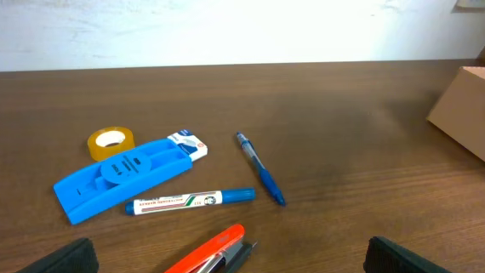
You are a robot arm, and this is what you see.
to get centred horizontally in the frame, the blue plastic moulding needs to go right.
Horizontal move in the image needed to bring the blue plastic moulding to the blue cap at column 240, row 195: right.
